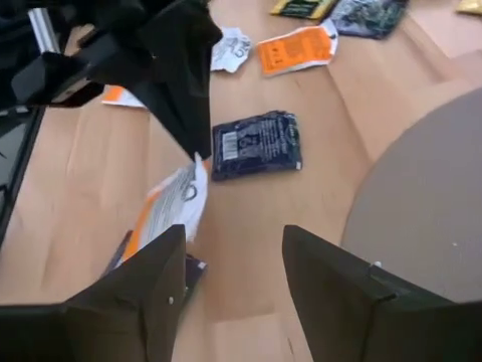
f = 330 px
Compared with the fingertips, the dark navy square tea sachet near column 255, row 140 sits off to the side by 31 millimetres to the right.
Ignoring sideways offset, the dark navy square tea sachet near column 255, row 140 is ahead of the fingertips along the gripper's axis by 180 millimetres.
